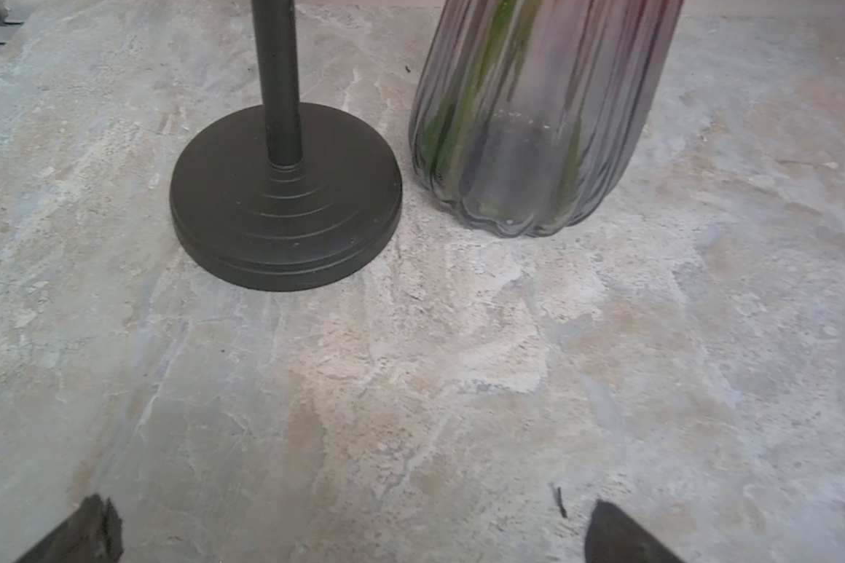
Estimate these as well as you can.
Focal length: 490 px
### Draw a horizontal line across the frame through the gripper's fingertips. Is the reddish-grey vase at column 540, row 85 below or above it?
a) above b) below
a) above

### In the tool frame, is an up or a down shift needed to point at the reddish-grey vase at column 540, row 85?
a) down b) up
b) up

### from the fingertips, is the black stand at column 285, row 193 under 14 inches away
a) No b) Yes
b) Yes

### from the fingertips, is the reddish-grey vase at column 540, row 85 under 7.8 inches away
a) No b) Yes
b) Yes

